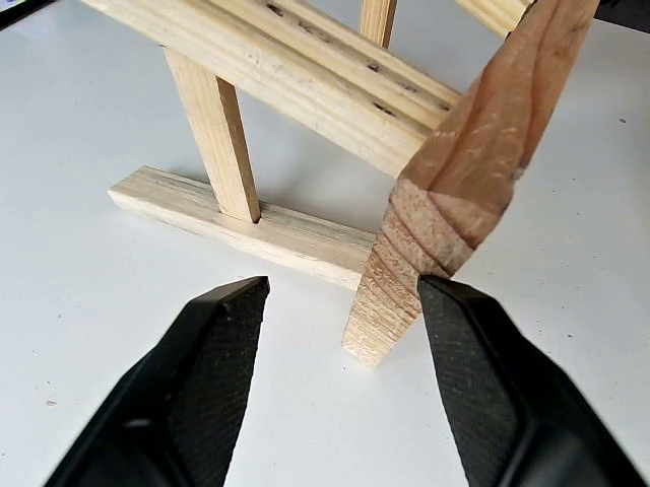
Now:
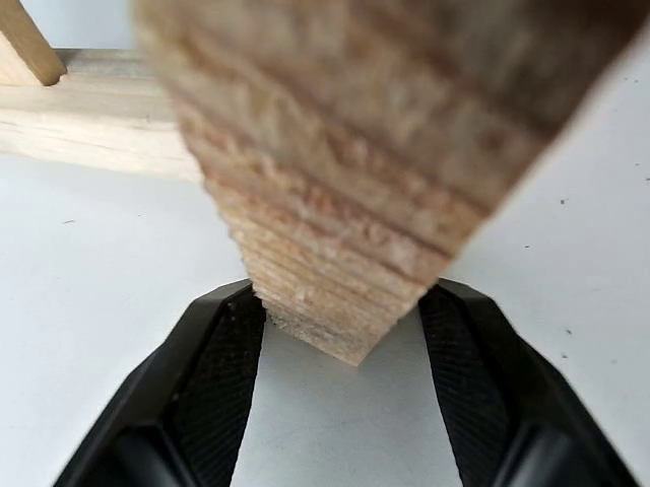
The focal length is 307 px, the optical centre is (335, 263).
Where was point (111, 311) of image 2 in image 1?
hidden
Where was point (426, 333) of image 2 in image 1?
on the gripper
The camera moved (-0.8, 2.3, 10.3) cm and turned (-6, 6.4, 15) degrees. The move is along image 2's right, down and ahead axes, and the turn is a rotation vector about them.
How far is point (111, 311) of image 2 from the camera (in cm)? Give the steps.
Same point in image 1: hidden, so can't triangulate
Depth by eye ≈ 10.2 cm
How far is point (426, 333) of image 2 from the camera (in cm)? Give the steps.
Same point in image 1: it moves with the camera, so can't triangulate
Depth by eye ≈ 8.0 cm
